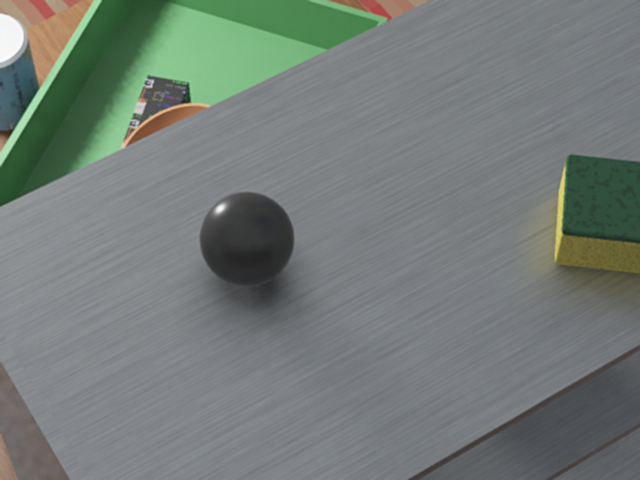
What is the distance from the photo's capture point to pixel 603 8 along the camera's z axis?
109.8 centimetres

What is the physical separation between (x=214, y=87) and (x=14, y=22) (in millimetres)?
227

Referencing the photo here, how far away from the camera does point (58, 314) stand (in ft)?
3.166

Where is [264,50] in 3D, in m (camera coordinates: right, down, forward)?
(-0.061, -0.209, 1.771)

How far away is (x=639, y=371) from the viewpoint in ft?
3.593

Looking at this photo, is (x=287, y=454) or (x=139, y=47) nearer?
(x=287, y=454)

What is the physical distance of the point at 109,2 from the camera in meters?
1.740

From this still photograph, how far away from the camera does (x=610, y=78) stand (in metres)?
1.065

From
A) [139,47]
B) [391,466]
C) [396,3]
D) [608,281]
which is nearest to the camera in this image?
[391,466]

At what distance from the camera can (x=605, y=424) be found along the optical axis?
107.3 cm

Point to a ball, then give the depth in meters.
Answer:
(247, 239), 0.933 meters

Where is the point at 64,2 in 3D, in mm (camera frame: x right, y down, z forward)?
(-421, -391, 2651)

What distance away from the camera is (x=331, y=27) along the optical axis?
1738 mm

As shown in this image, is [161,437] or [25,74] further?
[25,74]

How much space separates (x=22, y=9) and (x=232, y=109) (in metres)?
1.676

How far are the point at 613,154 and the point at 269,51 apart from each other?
0.794 metres

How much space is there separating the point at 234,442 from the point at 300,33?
91.4 centimetres

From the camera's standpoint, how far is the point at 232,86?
1744 millimetres
